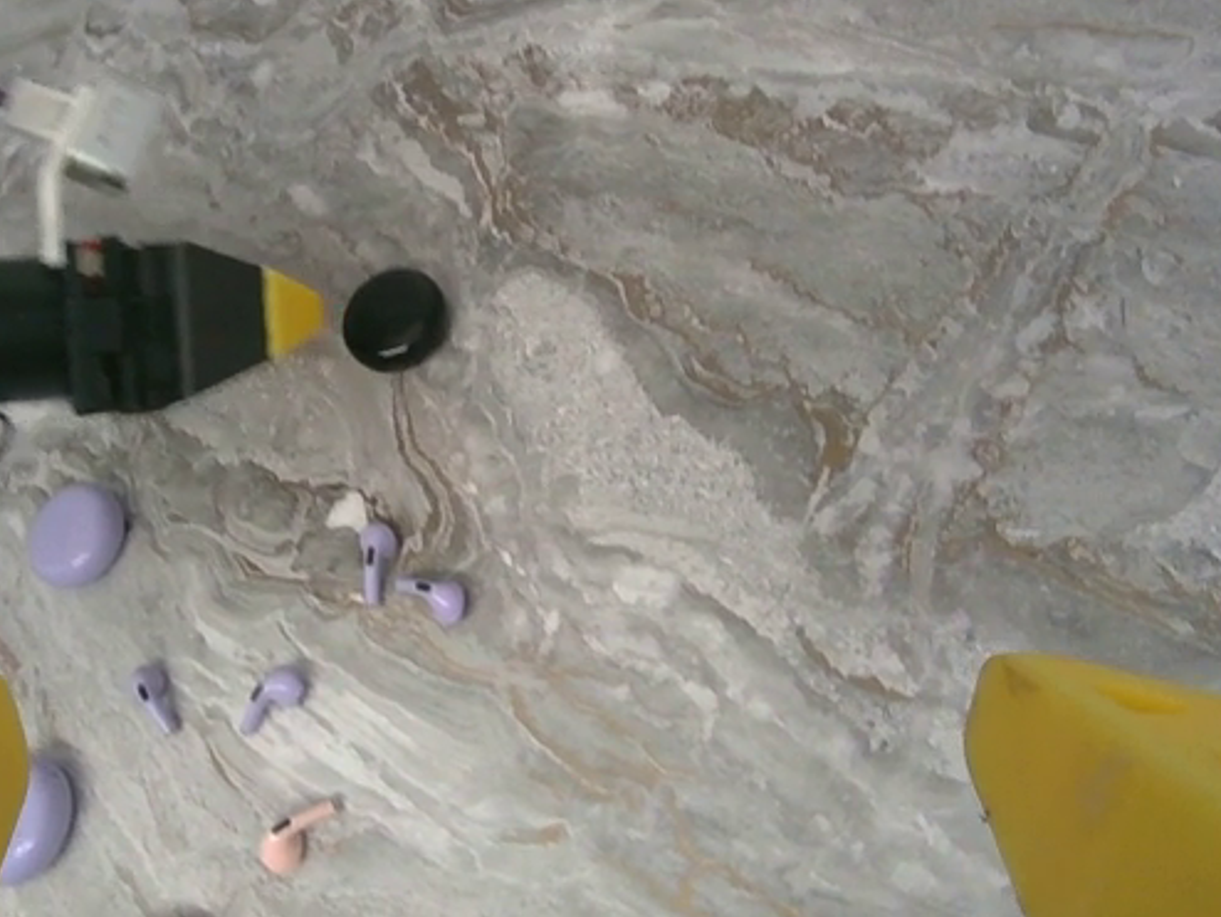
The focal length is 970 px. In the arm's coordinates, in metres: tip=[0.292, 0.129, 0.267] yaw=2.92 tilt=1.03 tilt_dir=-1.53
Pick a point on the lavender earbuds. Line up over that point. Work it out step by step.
Lavender earbuds: at (379, 554)
Spot straight below the gripper: (828, 842)
Gap right in the image ≈ -0.153 m
Gap up in the image ≈ 0.109 m
Image right, in the arm's axes = (cos(yaw), sin(yaw)) = (cos(2.92), sin(2.92)) = (-0.976, 0.220)
Image up, in the arm's axes = (-sin(yaw), cos(yaw)) = (-0.220, -0.976)
Move = gap right × image right + gap up × image up = -0.153 × (-0.976, 0.220) + 0.109 × (-0.220, -0.976) = (0.125, -0.140) m
Target = tip + move = (0.292, 0.129) + (0.125, -0.140) = (0.417, -0.011) m
Distance to move = √(0.125² + (-0.140)²) = 0.188 m
Lined up to begin with (within 0.02 m)? 0.188 ≥ 0.02, so no
